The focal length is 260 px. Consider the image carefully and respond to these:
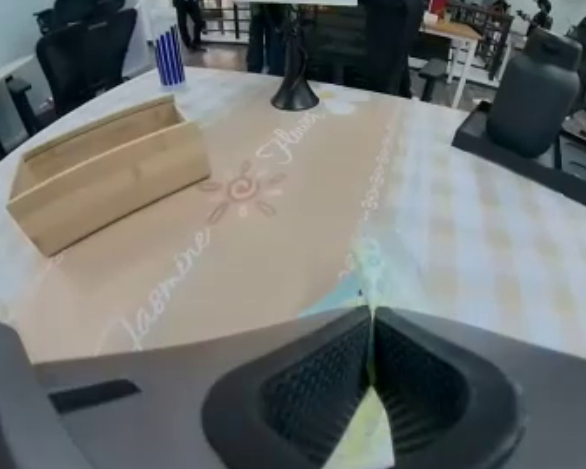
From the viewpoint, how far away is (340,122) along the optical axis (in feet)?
1.450

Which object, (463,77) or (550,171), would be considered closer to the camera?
(550,171)

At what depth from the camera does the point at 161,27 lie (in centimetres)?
46.6

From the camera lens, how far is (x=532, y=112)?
27.2 cm

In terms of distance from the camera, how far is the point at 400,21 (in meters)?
0.476

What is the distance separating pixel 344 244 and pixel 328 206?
0.194 feet

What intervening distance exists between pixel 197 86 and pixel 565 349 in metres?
0.798

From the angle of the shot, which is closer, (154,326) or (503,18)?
(154,326)

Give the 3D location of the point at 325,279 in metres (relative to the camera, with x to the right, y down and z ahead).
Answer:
(0.029, 0.043, 0.250)

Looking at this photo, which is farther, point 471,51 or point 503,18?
point 503,18

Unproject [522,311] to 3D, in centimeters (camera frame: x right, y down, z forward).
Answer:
(21.2, 8.7, 19.3)

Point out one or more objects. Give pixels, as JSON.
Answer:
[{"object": "thin pale teal-and-yellow tissue", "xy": [370, 278]}, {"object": "holder", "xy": [109, 169]}]

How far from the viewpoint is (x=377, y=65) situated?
621mm

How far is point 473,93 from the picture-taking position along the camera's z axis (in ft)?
7.464

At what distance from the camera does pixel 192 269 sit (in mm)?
272

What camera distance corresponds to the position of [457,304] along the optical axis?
21.4 centimetres

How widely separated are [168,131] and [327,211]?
203 mm

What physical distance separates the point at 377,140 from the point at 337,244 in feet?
0.735
